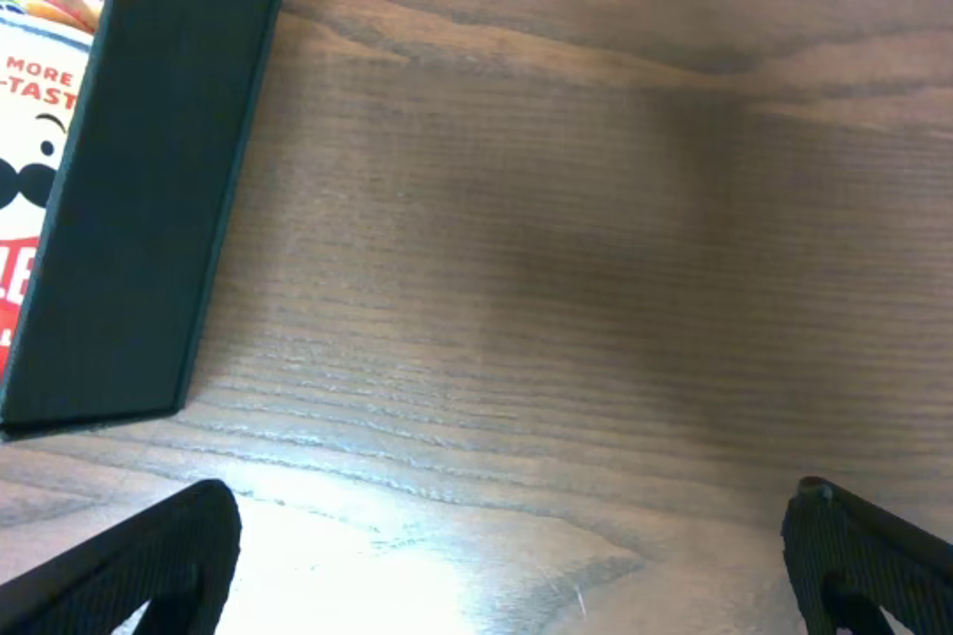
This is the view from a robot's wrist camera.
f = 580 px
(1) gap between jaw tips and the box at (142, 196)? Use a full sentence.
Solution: Measured at the fingertips, my distance to the box at (142, 196) is 5.9 inches.
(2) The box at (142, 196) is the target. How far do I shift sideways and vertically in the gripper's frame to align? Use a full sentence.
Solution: The alignment correction needed for the box at (142, 196) in the gripper's frame is 4.3 inches left and 1.3 inches up.
